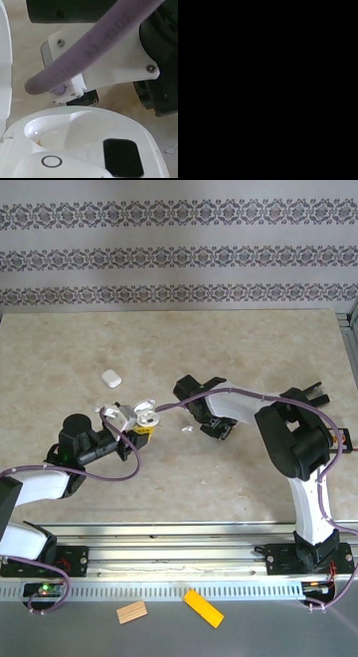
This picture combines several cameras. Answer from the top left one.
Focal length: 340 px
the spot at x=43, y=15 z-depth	157 mm
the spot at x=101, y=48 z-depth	91 mm
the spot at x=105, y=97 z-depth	329 mm
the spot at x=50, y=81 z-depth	107 mm
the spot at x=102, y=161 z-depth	76 mm
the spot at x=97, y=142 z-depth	84 mm
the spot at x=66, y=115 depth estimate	98 mm
